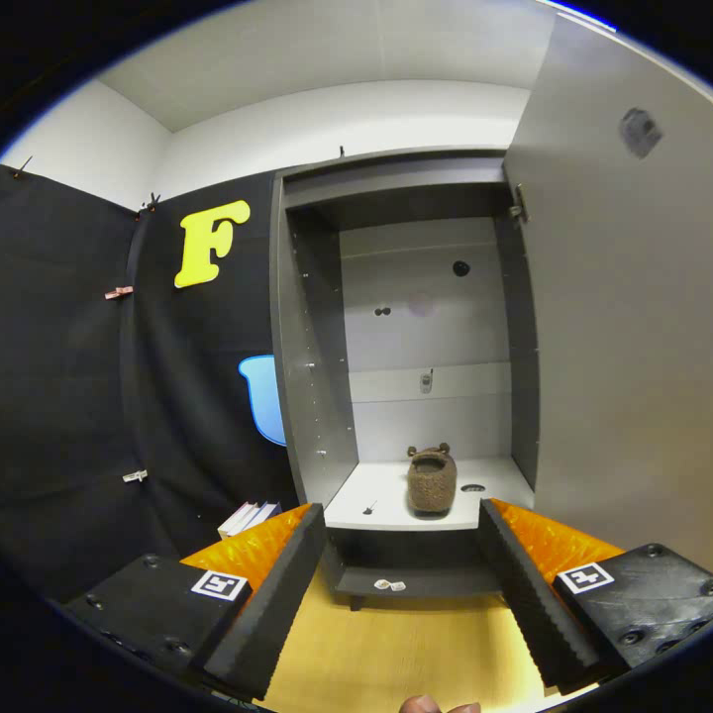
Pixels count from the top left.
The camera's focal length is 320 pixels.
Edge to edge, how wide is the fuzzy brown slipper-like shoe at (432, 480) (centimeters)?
7.0 centimeters or so.
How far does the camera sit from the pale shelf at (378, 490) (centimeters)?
About 52.0 centimeters.
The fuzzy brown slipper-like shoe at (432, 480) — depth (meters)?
Roughly 0.431 meters from the viewpoint.
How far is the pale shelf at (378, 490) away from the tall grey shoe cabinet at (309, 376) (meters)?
Around 0.250 meters, point to point.
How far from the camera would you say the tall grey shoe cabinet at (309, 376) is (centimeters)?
The tall grey shoe cabinet at (309, 376) sits about 47.3 centimeters away.
